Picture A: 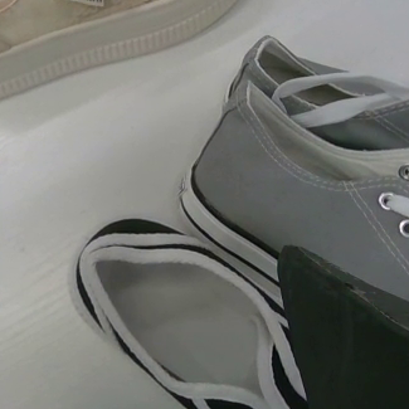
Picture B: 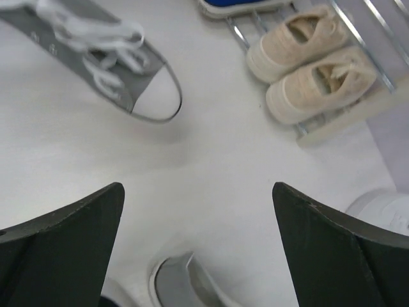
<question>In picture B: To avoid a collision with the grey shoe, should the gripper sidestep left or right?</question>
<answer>right</answer>
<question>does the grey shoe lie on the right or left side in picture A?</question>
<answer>right</answer>
